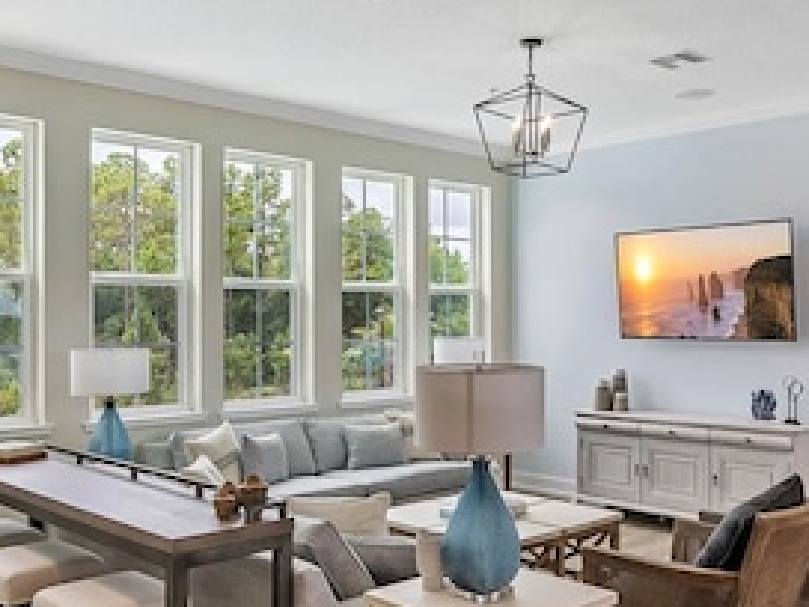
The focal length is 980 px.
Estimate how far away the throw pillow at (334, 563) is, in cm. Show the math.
Opposite edges: (295, 517), (367, 592)
True span ≈ 31.8 cm
Span in the image = √((367 - 295)² + (592 - 517)²) = 104 px
Depth = focal length × true span / span in the image = 980 × 31.8 / 104 = 299.7 cm
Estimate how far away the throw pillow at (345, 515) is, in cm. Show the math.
Opposite edges: (287, 509), (391, 504)
True span ≈ 36.5 cm
Span in the image = √((391 - 287)² + (509 - 504)²) = 104 px
Depth = focal length × true span / span in the image = 980 × 36.5 / 104 = 343.9 cm
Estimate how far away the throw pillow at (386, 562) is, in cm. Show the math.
Opposite edges: (346, 542), (416, 542)
True span ≈ 22.2 cm
Span in the image = 416 - 346 = 70 px
Depth = focal length × true span / span in the image = 980 × 22.2 / 70 = 310.8 cm
